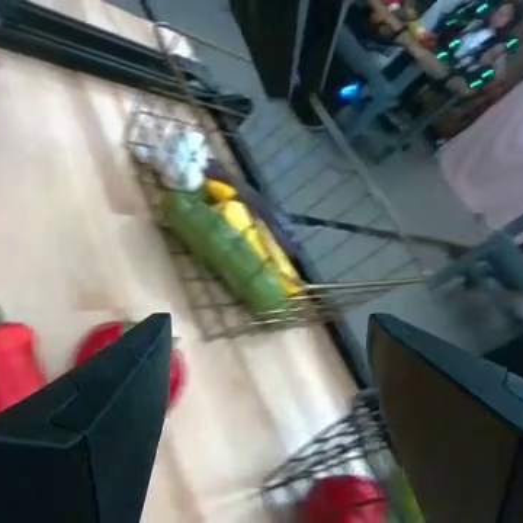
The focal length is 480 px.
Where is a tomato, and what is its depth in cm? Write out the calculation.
Pixel: (345, 500)
Opposite edges: (304, 499), (384, 499)
Apparent size = 384 − 304 = 80 px
Physical size ≈ 5.4 cm
Depth = focal length × physical size / apparent size = 480 × 5.4 / 80 = 32.4 cm
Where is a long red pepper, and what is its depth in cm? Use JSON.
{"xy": [5, 343], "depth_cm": 26.0}
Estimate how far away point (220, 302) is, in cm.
43.6
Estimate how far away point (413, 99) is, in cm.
336.3
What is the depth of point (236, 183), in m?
0.510
